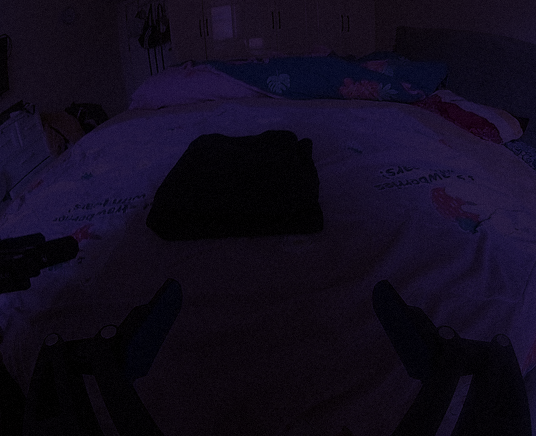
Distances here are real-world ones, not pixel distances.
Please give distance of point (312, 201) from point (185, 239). 0.150 m
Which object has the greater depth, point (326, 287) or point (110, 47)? Point (110, 47)
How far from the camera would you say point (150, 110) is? 1.151 m
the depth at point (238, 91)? 1.050 m
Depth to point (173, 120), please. 0.694 m
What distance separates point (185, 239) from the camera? 0.264 m
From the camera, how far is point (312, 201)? 0.235 m
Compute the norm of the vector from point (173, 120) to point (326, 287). 0.735 m
